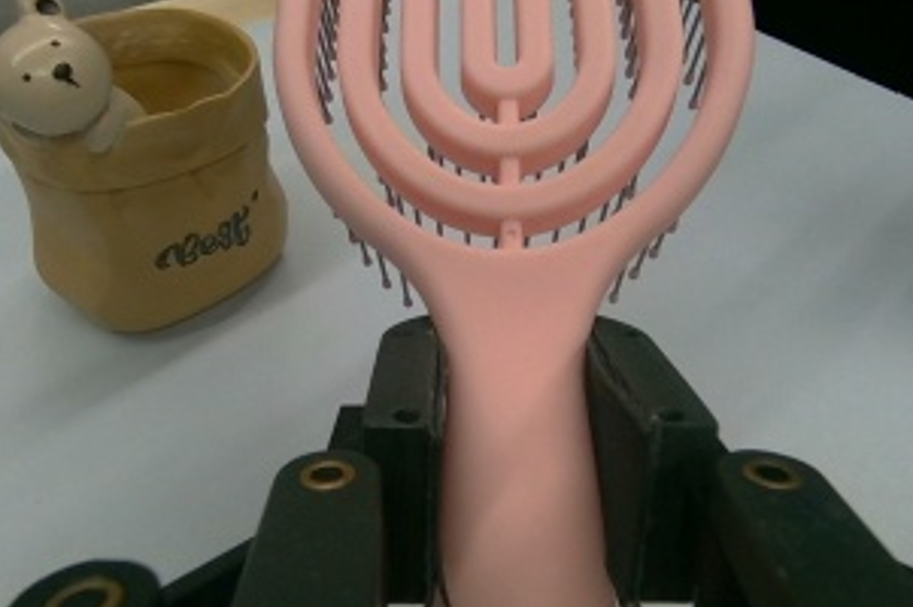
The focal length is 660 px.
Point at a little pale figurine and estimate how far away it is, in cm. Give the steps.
Position in the image: (43, 89)
Opposite edges: (22, 133), (92, 37)
Size in the image = sqrt((92 - 22)^2 + (133 - 37)^2) = 119 px
True size: about 2.9 cm
Depth = focal length * true size / size in the image = 660 * 2.9 / 119 = 16.1 cm
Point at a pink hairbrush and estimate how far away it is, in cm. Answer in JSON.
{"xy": [517, 220], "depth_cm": 8.5}
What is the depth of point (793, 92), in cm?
36.9
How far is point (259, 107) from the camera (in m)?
0.205
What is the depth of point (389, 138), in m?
0.087
